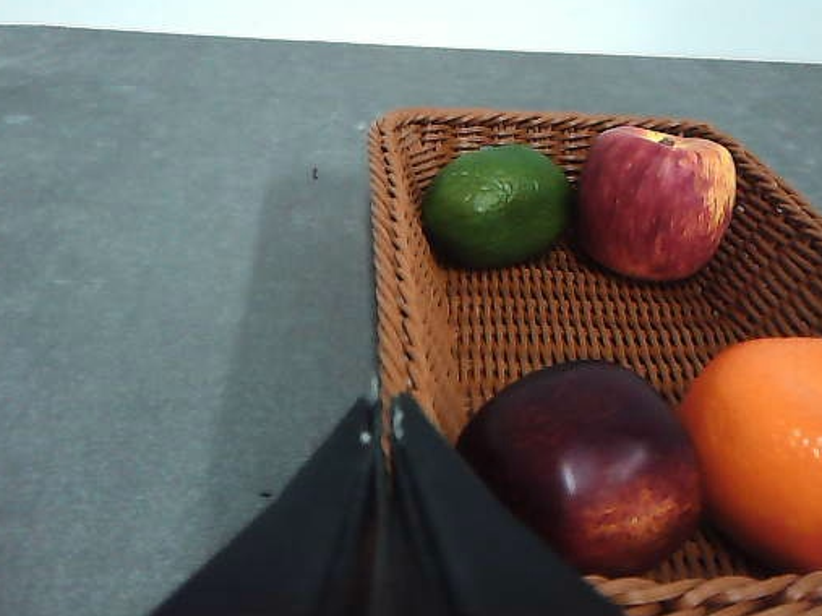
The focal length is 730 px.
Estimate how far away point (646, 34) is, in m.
0.723
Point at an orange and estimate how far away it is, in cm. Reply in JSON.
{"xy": [785, 415], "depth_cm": 21.2}
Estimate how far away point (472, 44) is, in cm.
72.1
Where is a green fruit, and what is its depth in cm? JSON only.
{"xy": [496, 205], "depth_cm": 33.6}
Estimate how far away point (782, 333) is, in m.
0.311
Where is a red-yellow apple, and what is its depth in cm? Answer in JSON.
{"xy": [655, 192], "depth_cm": 32.8}
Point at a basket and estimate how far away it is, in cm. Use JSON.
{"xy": [461, 331], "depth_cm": 32.4}
